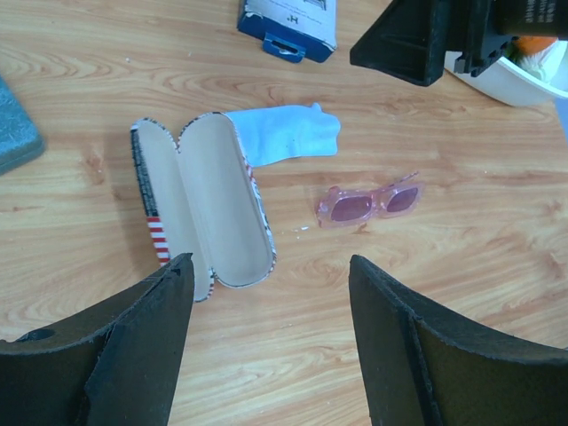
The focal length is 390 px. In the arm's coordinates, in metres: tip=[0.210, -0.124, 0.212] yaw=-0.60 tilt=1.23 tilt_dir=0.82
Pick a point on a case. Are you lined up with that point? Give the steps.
Case: pixel (208, 224)
Where the gripper would land if lowered straight down: (174, 303)
Error right in the image ≈ 0.023 m
Error up in the image ≈ 0.071 m
Image right, in the arm's axes = (cos(yaw), sin(yaw)) = (cos(-0.60), sin(-0.60)) = (0.825, -0.565)
Image up, in the arm's axes = (-sin(yaw), cos(yaw)) = (0.565, 0.825)
Move = error right · image right + error up · image up = 0.023 · (0.825, -0.565) + 0.071 · (0.565, 0.825) = (0.059, 0.046) m
New position = tip + move = (0.210, -0.124) + (0.059, 0.046) = (0.269, -0.078) m
Distance to move = √(0.059² + 0.046²) = 0.075 m
Lined up (within 0.02 m)? 0.075 ≥ 0.02, so no
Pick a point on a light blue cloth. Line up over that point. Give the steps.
Light blue cloth: pixel (291, 130)
Where the gripper would land if lowered straight down: (174, 303)
Error right in the image ≈ 0.106 m
Error up in the image ≈ 0.187 m
Image right, in the arm's axes = (cos(yaw), sin(yaw)) = (cos(-0.60), sin(-0.60)) = (0.825, -0.565)
Image up, in the arm's axes = (-sin(yaw), cos(yaw)) = (0.565, 0.825)
Move = error right · image right + error up · image up = 0.106 · (0.825, -0.565) + 0.187 · (0.565, 0.825) = (0.193, 0.094) m
New position = tip + move = (0.210, -0.124) + (0.193, 0.094) = (0.403, -0.030) m
Distance to move = √(0.193² + 0.094²) = 0.215 m
Lined up before moving (within 0.02 m)? 0.215 ≥ 0.02, so no
